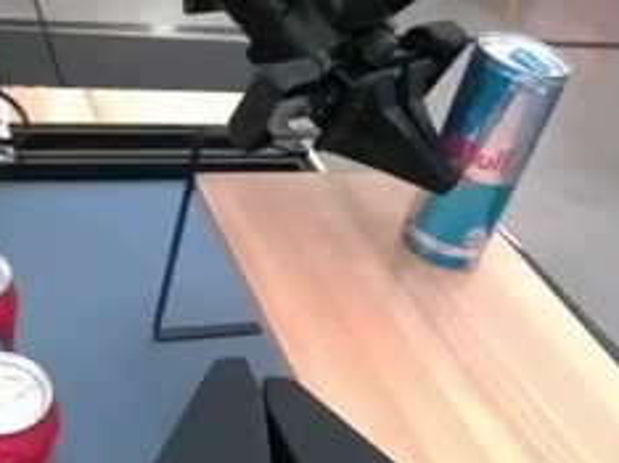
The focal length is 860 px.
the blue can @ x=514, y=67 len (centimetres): 14.1
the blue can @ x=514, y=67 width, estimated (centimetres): 5.2
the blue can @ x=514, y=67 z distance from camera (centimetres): 47.0
